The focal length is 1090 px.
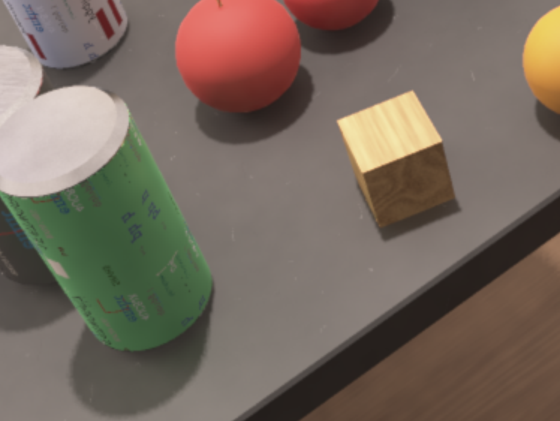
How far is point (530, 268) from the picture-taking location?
4.709ft

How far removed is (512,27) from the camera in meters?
0.619

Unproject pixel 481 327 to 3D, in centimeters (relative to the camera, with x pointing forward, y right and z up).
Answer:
(139.7, 25.8, -15.0)

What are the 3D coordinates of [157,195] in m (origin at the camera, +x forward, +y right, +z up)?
(0.489, -0.055, 0.007)

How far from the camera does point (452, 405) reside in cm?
133.4

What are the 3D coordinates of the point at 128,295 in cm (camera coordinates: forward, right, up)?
(50.0, -6.9, -3.9)

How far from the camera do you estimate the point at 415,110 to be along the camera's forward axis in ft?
1.757

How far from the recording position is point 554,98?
21.05 inches

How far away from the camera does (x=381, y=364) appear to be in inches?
55.18

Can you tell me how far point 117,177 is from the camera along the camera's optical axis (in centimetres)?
46.0

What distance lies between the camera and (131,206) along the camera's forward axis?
1.549 ft

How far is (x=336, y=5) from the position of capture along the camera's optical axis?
624 millimetres
